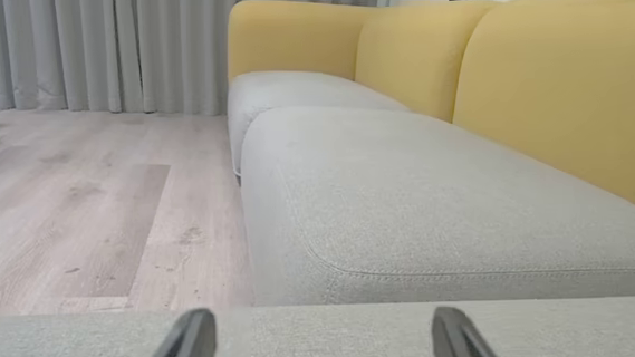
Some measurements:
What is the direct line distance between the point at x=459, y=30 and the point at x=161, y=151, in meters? about 1.465 meters
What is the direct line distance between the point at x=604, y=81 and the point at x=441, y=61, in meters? about 0.757 meters
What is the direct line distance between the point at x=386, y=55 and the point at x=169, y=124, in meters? about 1.433 meters
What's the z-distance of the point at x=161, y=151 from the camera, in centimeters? about 256.9 centimeters
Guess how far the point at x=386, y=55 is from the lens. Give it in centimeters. about 231.9 centimeters
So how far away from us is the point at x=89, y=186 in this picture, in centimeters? about 193.3 centimeters
